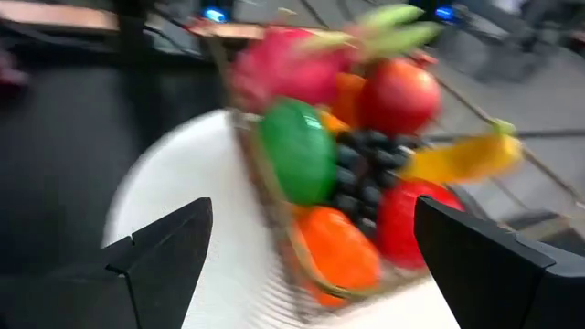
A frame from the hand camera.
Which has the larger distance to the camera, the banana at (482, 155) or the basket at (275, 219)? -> the basket
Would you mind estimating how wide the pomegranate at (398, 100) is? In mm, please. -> 75 mm
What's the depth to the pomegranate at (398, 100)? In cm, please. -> 26.1 cm
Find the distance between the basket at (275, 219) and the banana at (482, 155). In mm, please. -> 183 mm
